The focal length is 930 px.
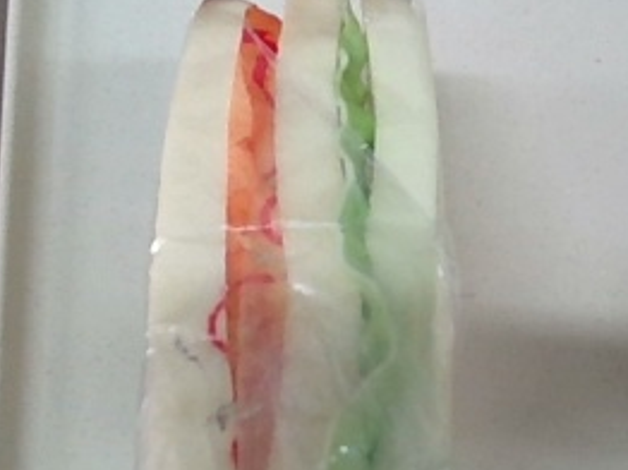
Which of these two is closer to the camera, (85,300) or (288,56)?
(288,56)

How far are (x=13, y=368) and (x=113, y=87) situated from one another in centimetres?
8.1

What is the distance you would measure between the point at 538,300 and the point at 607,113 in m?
0.053

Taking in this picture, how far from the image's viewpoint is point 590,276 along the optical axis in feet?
0.805

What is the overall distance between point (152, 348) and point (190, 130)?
42 millimetres

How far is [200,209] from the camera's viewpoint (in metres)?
0.155

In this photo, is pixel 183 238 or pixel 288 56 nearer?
pixel 183 238

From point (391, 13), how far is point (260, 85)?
3.2cm

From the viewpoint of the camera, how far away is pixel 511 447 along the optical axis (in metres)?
0.251

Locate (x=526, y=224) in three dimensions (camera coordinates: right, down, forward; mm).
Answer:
(57, -3, 246)

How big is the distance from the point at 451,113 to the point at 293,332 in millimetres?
121

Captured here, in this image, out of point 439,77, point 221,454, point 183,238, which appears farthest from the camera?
point 439,77

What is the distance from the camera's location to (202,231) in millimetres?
153

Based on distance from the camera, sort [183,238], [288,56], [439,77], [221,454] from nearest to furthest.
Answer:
[221,454] < [183,238] < [288,56] < [439,77]

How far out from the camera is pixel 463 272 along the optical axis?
24.8cm

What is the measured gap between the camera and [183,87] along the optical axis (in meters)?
0.172

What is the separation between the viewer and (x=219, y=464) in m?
0.131

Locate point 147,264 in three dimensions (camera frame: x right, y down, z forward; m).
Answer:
(-0.045, 0.008, 0.258)

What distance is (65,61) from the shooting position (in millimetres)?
255

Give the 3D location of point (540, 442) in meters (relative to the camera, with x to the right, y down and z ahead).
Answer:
(0.061, 0.056, 0.250)

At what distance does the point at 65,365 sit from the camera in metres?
0.263

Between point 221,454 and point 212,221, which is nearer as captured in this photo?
point 221,454

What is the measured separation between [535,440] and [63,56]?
0.541 ft
